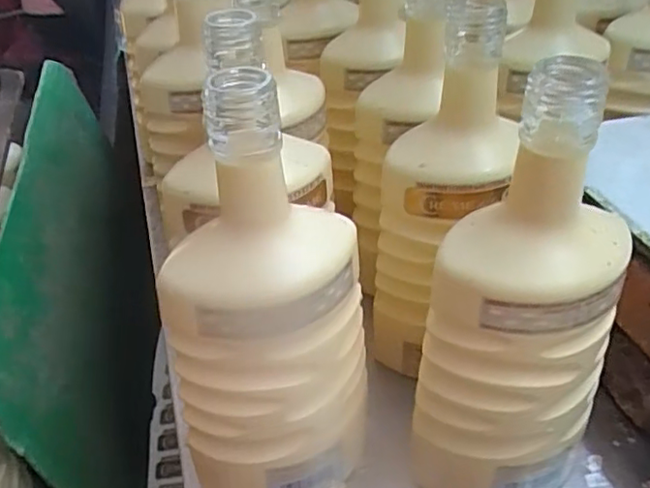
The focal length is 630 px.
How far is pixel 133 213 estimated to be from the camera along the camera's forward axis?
2.733 feet

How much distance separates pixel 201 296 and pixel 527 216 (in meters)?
0.149

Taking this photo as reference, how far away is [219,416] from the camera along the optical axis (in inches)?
12.84

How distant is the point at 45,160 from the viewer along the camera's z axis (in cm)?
72.5

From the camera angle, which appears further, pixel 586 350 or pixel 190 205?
pixel 190 205

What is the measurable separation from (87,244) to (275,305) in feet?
1.655

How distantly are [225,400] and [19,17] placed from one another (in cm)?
135.5

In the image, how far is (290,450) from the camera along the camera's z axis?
34.0 centimetres

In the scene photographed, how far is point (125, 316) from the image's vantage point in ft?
2.301

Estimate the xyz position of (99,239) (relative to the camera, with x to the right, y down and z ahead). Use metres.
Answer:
(-0.271, -0.005, 0.751)

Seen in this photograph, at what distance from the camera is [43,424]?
561 millimetres

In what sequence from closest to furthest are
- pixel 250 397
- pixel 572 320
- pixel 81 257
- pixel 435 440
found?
pixel 572 320 → pixel 250 397 → pixel 435 440 → pixel 81 257

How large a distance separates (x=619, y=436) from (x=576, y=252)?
19.3cm

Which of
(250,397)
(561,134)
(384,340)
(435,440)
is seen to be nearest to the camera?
(561,134)

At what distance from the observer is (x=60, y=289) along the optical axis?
0.647m

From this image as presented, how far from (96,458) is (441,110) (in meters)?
0.455

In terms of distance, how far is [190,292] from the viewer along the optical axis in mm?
284

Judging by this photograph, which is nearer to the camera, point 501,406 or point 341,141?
point 501,406

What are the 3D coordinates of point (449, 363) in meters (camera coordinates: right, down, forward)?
(0.062, 0.060, 0.314)

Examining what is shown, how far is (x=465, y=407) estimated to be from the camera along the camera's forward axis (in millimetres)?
325

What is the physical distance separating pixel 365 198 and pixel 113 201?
0.466 metres

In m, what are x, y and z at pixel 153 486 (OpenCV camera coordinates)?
(-0.117, 0.166, 0.433)

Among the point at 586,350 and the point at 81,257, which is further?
the point at 81,257
